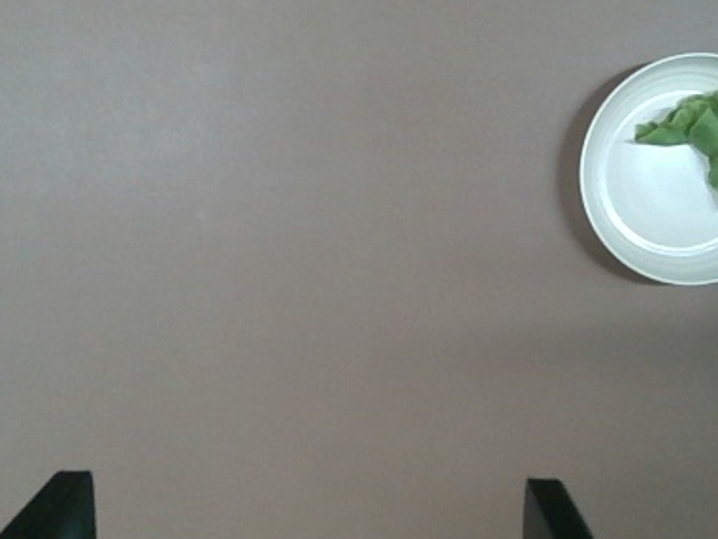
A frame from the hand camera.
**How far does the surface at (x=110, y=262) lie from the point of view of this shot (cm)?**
~65.2 centimetres

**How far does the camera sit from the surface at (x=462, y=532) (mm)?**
~684 millimetres

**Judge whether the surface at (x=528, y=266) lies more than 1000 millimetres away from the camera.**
No

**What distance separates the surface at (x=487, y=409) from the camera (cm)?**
~67.0 centimetres

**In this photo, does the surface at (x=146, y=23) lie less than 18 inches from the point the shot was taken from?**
No

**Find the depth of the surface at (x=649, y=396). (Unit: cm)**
~66.9 centimetres

